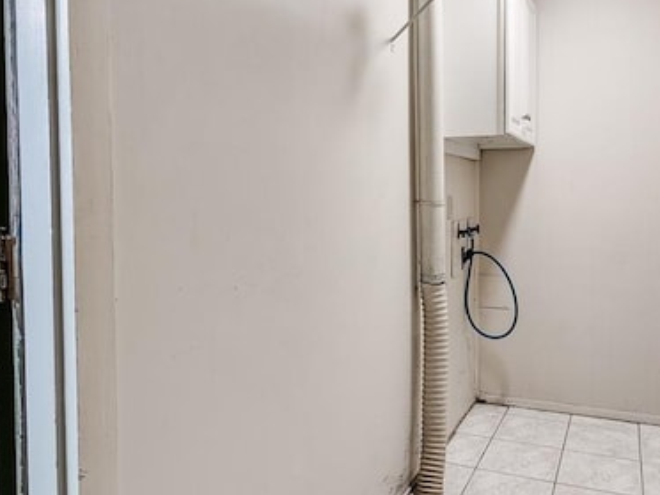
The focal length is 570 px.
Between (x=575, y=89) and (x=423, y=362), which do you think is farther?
(x=575, y=89)

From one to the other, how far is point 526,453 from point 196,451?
1830 mm

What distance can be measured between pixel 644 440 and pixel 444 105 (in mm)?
1833

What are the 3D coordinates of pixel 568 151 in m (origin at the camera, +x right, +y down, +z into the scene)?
(1.26, -0.50, 2.85)

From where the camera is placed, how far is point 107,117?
0.89m

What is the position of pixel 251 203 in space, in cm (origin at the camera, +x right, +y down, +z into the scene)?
(-17, -10, 133)

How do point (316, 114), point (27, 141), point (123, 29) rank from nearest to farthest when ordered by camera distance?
point (27, 141) < point (123, 29) < point (316, 114)

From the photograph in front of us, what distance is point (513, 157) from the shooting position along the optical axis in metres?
2.98

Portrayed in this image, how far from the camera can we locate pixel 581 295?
9.53 ft

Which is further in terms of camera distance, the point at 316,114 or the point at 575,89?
the point at 575,89

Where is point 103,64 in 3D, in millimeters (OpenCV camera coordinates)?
(-328, -271, 869)

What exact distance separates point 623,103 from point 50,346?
276 cm

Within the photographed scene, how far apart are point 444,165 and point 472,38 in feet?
1.87

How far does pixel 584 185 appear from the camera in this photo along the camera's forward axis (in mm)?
2832

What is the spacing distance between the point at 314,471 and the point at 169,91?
3.60ft

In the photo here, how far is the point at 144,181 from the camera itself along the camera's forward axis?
1.05 metres

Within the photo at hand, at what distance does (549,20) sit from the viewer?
111 inches

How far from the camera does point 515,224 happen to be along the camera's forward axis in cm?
302

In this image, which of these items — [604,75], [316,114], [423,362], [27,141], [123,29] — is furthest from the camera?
[604,75]

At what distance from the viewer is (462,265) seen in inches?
113

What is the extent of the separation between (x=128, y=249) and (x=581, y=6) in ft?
8.74

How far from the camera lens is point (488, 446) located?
2646 millimetres

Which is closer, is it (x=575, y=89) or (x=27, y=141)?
(x=27, y=141)
